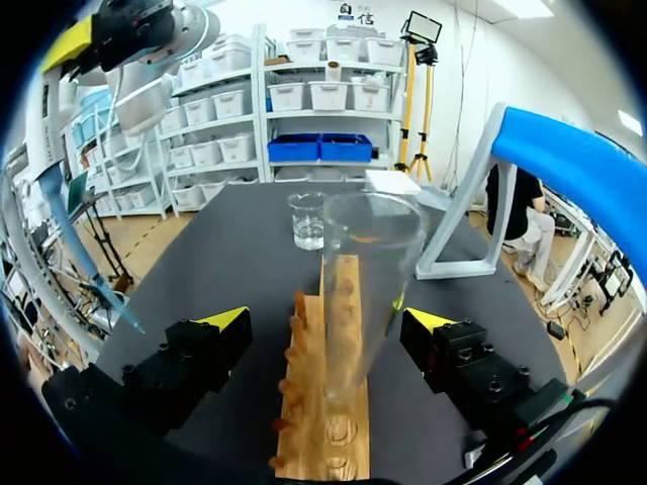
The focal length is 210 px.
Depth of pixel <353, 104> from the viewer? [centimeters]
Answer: 148.9 centimeters
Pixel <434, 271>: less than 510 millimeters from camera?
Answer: yes
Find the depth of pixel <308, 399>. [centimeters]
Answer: 15.2 centimeters
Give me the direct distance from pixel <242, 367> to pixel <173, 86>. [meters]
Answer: 2.334 meters
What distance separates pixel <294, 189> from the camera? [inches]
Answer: 23.0 inches
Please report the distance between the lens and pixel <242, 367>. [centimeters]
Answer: 18.9 centimeters
